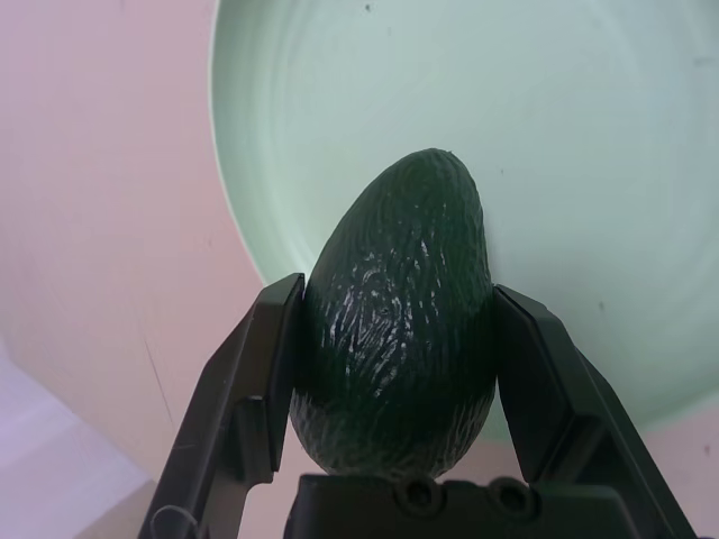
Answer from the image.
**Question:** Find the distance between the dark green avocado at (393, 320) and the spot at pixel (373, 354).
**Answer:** Around 8 millimetres.

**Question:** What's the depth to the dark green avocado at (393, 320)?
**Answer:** Around 95 millimetres.

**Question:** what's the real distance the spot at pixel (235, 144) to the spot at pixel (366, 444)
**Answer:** Around 134 millimetres.

